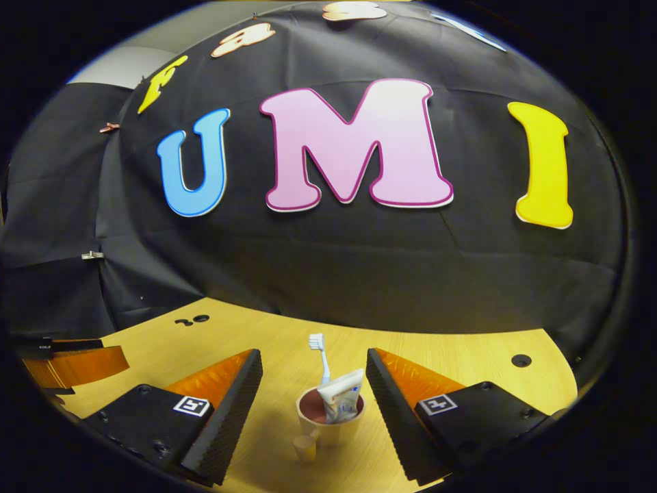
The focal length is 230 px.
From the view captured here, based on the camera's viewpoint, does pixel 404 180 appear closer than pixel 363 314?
Yes

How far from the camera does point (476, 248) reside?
362mm

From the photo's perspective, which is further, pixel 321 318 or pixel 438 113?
pixel 321 318

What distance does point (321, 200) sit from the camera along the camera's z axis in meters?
0.425

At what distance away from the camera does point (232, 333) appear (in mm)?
485

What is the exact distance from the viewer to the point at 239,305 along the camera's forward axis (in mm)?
661

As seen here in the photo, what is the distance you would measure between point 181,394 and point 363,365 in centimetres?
36.3

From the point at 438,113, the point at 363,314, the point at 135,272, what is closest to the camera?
the point at 438,113

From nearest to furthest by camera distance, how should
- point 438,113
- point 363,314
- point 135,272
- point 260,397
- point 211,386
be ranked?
point 211,386
point 260,397
point 438,113
point 363,314
point 135,272

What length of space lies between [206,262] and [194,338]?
10.82 inches

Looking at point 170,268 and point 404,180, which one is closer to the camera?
point 404,180

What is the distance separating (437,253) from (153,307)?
1.017m

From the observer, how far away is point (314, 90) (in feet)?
1.124

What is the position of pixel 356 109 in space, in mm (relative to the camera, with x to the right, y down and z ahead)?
(59, -295, 339)

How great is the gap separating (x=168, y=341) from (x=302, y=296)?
0.391m

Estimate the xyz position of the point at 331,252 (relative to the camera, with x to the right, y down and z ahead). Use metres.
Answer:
(0.007, 0.014, 0.462)

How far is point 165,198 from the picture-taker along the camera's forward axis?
54.4 cm

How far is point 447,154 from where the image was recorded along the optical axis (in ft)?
1.067

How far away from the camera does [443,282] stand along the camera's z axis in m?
0.407

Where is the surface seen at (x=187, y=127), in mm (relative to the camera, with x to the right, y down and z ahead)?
(-396, -399, 444)

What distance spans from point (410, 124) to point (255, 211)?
0.389 meters

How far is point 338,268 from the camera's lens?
47.1 cm

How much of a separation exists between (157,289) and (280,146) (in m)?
0.760
